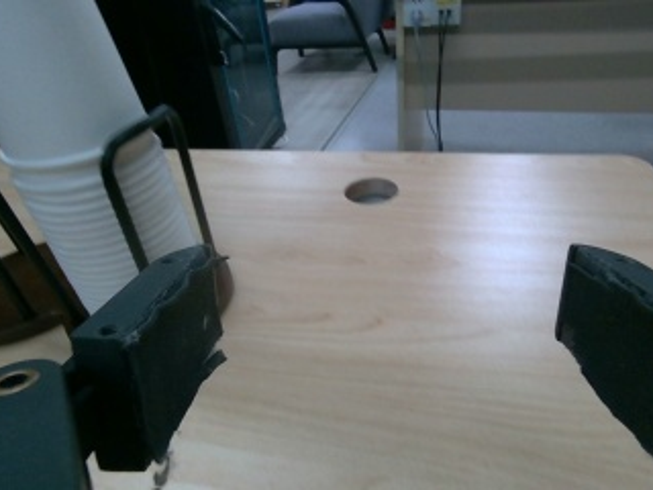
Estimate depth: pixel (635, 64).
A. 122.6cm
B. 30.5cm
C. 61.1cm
A
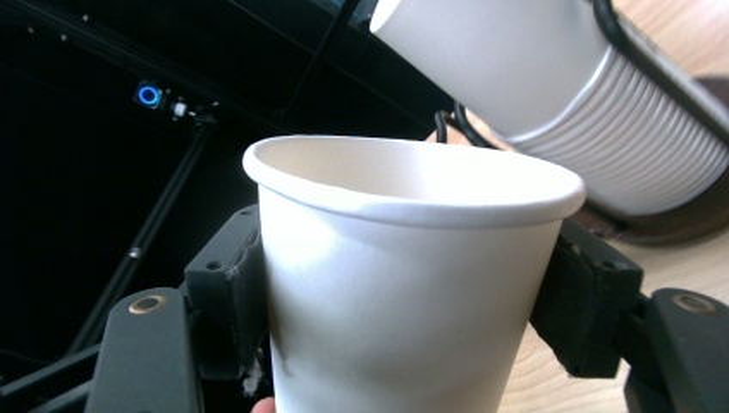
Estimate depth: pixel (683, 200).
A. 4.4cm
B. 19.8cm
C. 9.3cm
B
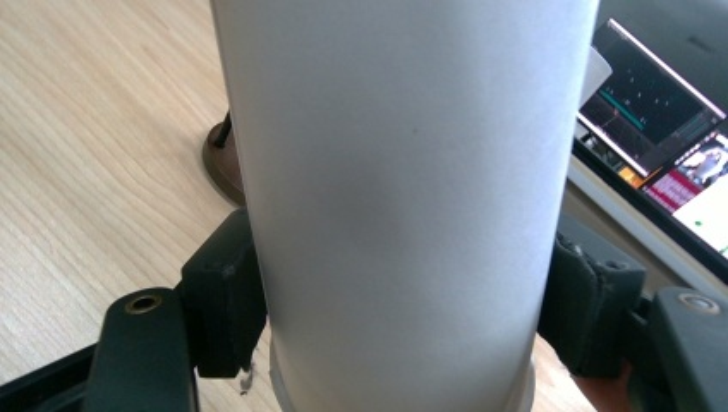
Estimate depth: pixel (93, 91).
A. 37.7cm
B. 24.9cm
B
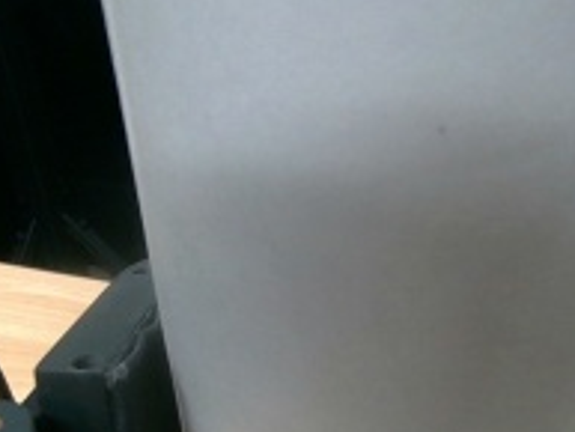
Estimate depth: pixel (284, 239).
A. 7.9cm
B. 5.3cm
B
